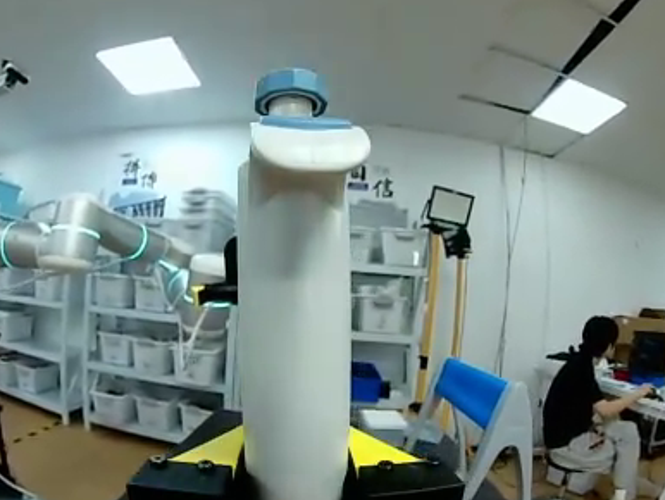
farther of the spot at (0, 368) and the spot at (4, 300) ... The spot at (4, 300)
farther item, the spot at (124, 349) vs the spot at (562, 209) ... The spot at (562, 209)
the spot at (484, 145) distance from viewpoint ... 2.95 m
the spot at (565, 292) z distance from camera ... 2.76 m
